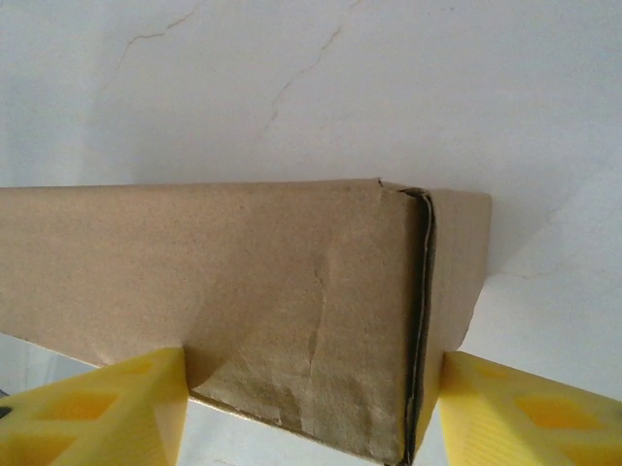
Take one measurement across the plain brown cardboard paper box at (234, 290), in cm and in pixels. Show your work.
True span ≈ 5.3 cm
Edges: (218, 406), (249, 184)
Span in the image = √((249 − 218)² + (406 − 184)²) = 224 px
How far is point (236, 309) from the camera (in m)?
0.09
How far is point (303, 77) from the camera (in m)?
0.24
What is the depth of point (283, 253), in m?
0.08
